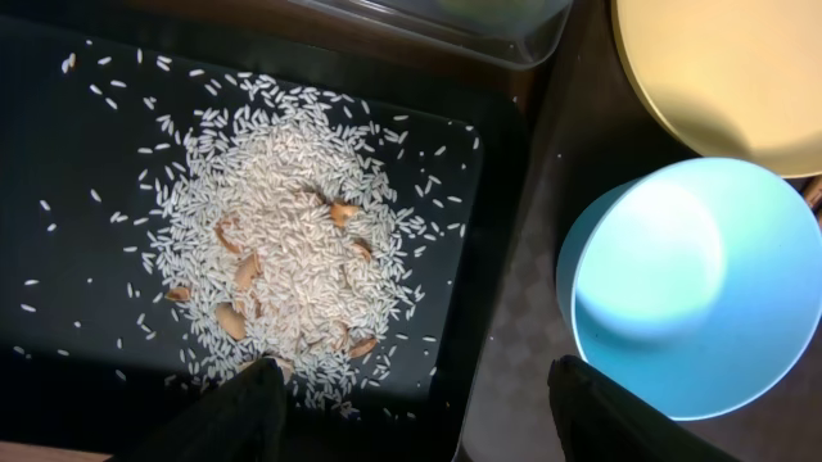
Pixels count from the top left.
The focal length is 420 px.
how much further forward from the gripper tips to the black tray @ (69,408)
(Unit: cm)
6.9cm from the fingertips.
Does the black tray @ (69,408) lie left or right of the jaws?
Going by the photo, left.
